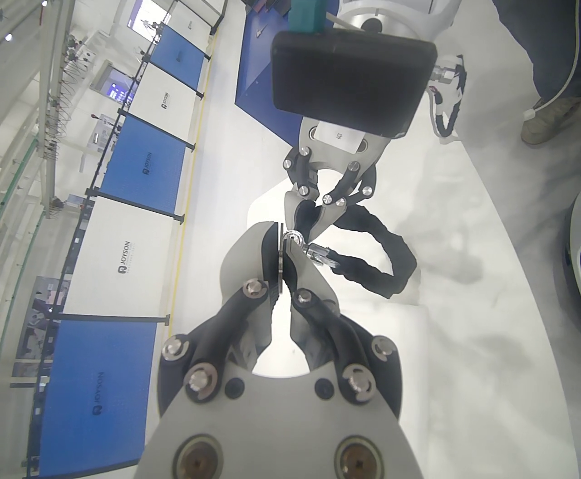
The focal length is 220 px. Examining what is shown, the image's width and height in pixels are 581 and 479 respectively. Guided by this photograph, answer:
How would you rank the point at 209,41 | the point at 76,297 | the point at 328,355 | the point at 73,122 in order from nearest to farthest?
the point at 328,355 < the point at 76,297 < the point at 73,122 < the point at 209,41

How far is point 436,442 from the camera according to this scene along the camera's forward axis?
0.272 m

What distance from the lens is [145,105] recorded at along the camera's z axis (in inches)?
130.61

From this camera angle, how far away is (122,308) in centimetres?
248.1

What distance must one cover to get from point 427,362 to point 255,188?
182.2 cm

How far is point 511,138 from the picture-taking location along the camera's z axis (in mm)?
788

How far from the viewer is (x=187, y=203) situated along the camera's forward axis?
3.311 meters

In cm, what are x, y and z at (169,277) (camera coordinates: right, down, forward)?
(-153.9, 50.9, 293.2)

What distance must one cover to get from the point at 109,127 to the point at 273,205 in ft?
17.963

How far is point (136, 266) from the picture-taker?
2.709 m

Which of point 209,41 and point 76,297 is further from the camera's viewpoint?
point 209,41

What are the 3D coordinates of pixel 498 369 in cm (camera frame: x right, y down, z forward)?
(27.3, 16.4, 25.0)

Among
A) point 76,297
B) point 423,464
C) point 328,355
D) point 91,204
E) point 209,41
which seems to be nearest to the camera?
point 328,355

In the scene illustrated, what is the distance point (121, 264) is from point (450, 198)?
321.2cm

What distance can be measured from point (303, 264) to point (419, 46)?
0.099 m

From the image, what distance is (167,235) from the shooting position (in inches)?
120.76

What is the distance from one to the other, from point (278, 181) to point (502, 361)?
5.386 ft

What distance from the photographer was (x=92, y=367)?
213.4 cm

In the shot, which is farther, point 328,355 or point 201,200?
point 201,200

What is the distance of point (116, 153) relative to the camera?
113.56 inches

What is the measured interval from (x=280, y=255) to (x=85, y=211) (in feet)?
11.357

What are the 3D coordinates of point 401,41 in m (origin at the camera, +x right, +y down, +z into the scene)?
(0.044, -0.073, 0.074)

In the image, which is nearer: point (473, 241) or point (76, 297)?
point (473, 241)
